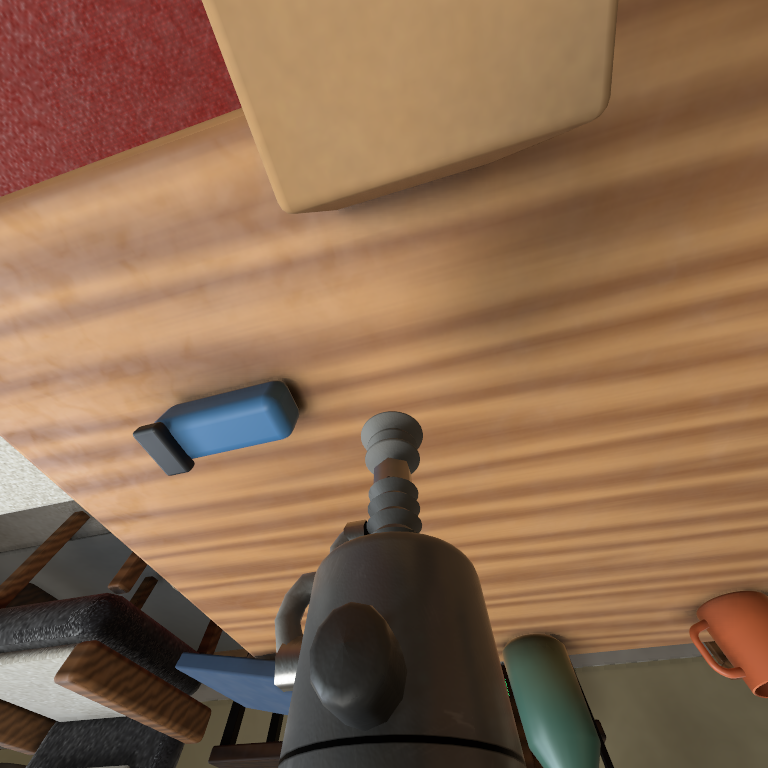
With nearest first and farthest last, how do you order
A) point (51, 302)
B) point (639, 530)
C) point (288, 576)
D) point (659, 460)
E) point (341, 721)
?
point (341, 721)
point (51, 302)
point (659, 460)
point (639, 530)
point (288, 576)

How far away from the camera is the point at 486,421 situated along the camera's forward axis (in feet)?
1.07

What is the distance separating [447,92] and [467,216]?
14.2 cm

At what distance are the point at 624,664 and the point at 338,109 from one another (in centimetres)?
356.0

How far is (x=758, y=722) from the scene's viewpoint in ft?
6.28

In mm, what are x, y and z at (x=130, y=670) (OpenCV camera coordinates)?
(-846, 957, 1020)

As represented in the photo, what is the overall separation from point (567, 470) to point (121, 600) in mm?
1564

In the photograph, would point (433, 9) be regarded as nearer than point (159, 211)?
Yes

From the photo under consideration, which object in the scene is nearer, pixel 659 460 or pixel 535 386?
pixel 535 386

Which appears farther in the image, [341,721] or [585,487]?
[585,487]

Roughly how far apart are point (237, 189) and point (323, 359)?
0.14 m

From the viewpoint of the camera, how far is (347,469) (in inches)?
14.30

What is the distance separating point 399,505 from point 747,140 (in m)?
0.34

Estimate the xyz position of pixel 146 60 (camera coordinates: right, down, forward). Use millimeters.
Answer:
(-571, -778, 735)

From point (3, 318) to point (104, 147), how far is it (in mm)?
895

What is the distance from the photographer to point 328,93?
9.9 cm

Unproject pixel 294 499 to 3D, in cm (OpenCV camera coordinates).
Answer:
(-11.4, 14.8, 39.0)

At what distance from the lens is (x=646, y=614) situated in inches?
21.20

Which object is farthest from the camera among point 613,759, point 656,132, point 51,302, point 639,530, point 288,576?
point 613,759

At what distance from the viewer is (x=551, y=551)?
0.45m

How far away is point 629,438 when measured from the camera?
33.7 centimetres

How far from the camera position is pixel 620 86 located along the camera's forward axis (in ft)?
0.63

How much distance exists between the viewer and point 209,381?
303 mm
